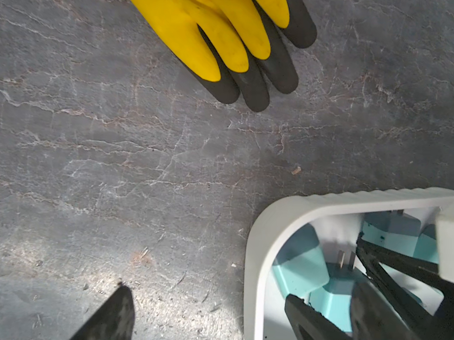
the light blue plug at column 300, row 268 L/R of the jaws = right
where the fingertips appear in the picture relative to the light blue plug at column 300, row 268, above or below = below
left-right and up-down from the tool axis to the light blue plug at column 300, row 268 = 4.9 cm to the right, 9.8 cm down
